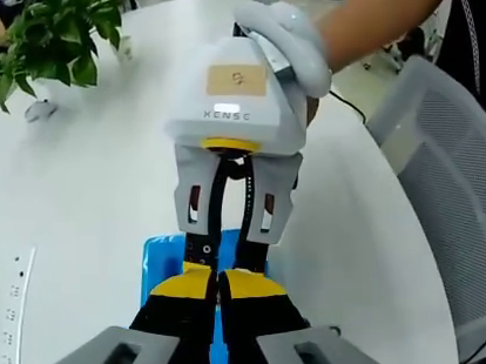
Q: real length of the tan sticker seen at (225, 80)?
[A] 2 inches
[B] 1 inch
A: [B] 1 inch
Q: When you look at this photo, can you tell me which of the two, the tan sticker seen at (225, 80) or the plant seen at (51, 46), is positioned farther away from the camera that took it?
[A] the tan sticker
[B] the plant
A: [B] the plant
